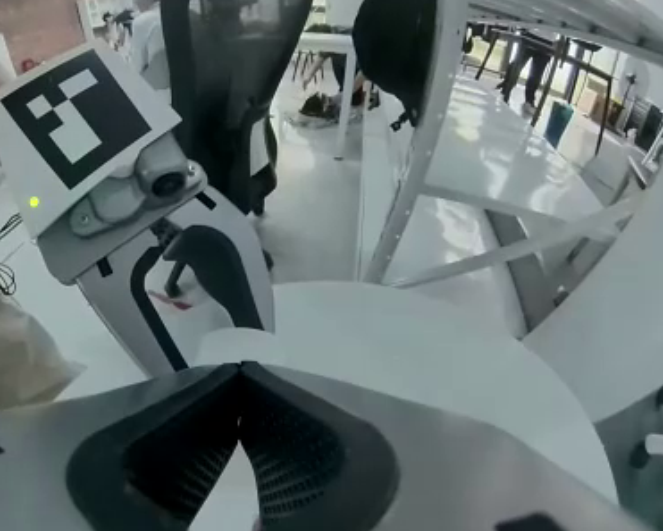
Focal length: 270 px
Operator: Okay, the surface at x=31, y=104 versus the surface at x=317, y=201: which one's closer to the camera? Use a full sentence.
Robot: Checking the surface at x=31, y=104 against the surface at x=317, y=201, the one with less depth is the surface at x=31, y=104.
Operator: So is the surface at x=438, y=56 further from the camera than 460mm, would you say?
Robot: no
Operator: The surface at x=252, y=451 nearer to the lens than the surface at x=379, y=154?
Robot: yes
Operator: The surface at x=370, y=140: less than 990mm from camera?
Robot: no
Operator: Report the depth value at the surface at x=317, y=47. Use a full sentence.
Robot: The photo places the surface at x=317, y=47 at a depth of 1198mm.
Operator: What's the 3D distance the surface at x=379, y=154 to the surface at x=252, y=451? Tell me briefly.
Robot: Straight-line distance, the surface at x=379, y=154 to the surface at x=252, y=451: 1657mm.
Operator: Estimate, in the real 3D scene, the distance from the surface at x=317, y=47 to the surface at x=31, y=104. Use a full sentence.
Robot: The surface at x=317, y=47 and the surface at x=31, y=104 sit about 1575mm from each other.
